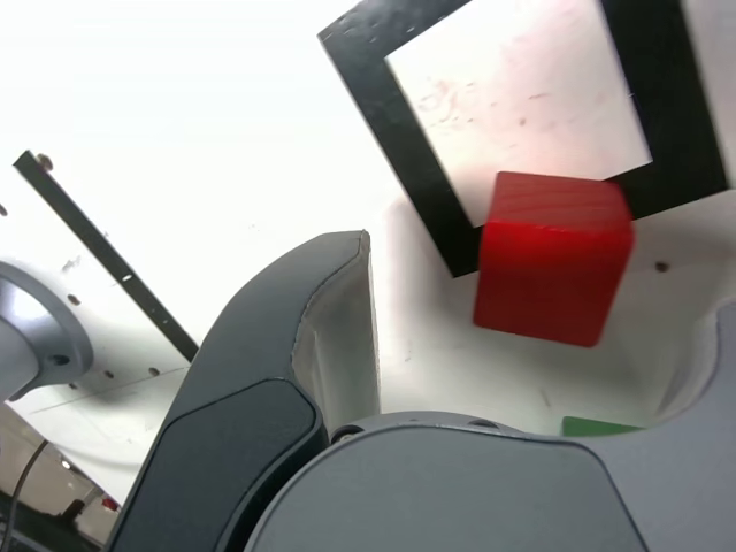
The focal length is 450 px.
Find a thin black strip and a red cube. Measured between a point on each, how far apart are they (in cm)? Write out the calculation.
Thin black strip: pixel (31, 171), depth ≈ 23.9 cm
Red cube: pixel (558, 235), depth ≈ 12.1 cm
Offset across the image ≈ 23.6 cm
Depth offset = 23.9 − 12.1 = 11.8 cm
Straight-line distance = √(offset across the image² + depth offset²) = √(23.6² + 11.8²) = 26.4 cm
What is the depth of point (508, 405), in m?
0.221
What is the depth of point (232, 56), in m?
0.169
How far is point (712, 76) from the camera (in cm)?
12.7
